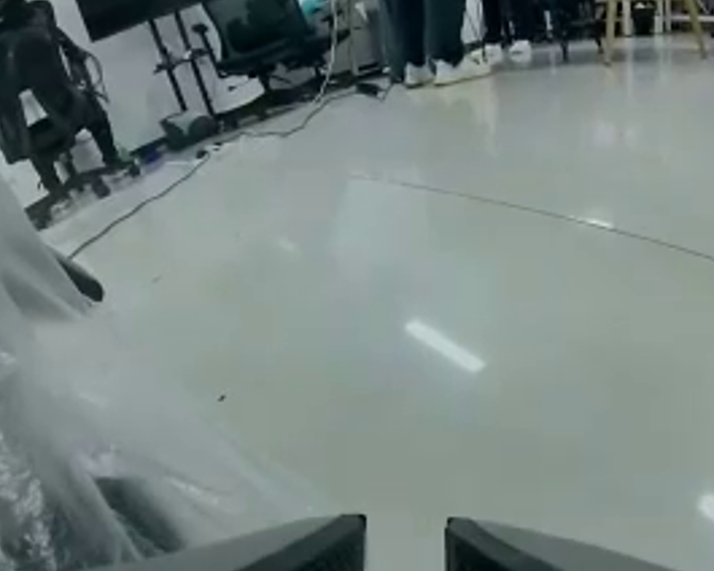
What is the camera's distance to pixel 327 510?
0.190 meters

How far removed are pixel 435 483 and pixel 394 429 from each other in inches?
1.74

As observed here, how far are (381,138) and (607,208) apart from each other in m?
0.657

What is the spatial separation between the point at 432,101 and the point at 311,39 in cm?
227.7

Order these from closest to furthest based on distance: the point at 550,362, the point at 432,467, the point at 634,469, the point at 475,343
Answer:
the point at 634,469
the point at 432,467
the point at 550,362
the point at 475,343

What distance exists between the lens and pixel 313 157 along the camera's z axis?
0.965 m

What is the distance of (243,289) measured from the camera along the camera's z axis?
444 millimetres

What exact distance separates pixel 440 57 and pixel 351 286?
1750mm

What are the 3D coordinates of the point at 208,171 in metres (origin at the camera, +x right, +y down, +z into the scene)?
(-0.494, -0.383, 1.330)

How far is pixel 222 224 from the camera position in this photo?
694 millimetres

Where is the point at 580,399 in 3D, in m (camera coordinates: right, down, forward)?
(0.123, 0.062, 0.198)

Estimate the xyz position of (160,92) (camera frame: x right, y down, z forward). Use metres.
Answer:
(-1.654, -1.617, 3.172)

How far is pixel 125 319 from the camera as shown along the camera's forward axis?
48.8cm

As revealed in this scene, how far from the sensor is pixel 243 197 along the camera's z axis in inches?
32.36

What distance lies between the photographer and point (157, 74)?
310.6 centimetres

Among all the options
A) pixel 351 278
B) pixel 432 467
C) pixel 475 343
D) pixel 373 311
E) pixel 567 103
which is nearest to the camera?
pixel 432 467

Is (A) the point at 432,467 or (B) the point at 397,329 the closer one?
(A) the point at 432,467

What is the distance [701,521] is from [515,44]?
11.570 feet

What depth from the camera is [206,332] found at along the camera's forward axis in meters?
0.390

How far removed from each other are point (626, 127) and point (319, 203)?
0.537m

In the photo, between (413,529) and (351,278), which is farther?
(351,278)

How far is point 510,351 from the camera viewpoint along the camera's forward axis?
247mm

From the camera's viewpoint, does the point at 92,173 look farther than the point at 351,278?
Yes
